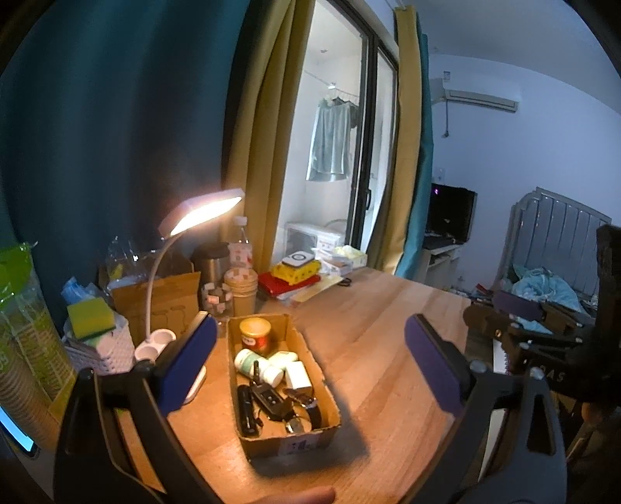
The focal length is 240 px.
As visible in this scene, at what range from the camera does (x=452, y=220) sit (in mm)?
1747

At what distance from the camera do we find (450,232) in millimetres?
1759

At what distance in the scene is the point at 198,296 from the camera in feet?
1.59

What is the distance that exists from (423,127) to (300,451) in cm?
154.1

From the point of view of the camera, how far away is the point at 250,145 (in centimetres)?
55.1

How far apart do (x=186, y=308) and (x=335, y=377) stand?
0.30 meters

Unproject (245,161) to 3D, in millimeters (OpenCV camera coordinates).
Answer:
(-148, -208, 518)

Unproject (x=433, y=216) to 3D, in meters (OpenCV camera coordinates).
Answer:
(1.085, -0.299, 1.855)

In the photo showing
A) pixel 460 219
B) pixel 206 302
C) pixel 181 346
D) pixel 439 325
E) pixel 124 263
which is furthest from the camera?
pixel 460 219

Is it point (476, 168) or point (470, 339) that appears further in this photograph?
point (476, 168)

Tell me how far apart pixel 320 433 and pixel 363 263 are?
74.3 centimetres

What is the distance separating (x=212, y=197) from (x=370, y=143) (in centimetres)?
130.3

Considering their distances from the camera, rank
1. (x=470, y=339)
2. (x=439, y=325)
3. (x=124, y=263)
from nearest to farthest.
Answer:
(x=124, y=263) → (x=439, y=325) → (x=470, y=339)

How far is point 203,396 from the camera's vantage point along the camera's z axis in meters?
0.30

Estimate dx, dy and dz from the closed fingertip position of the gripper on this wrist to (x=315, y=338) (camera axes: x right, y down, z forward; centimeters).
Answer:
(1.5, 15.8, 36.5)

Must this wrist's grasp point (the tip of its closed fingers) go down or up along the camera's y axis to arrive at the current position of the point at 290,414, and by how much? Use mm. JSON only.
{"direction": "down", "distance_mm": 200}

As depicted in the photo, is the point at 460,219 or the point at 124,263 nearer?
the point at 124,263

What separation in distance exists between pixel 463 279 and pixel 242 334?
2340mm

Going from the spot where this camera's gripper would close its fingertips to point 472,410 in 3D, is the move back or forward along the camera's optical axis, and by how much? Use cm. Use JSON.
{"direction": "back", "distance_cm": 8.6}

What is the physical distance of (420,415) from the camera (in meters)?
0.29

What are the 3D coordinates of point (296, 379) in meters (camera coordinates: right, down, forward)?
(-0.018, 0.191, 0.316)

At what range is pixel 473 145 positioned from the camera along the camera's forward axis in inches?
68.28

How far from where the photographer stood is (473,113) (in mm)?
1648

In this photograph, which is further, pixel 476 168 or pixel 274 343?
pixel 476 168

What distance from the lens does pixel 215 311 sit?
434 millimetres

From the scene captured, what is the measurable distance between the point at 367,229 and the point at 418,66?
1160 mm

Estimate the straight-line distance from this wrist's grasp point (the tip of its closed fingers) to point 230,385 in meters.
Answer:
0.24
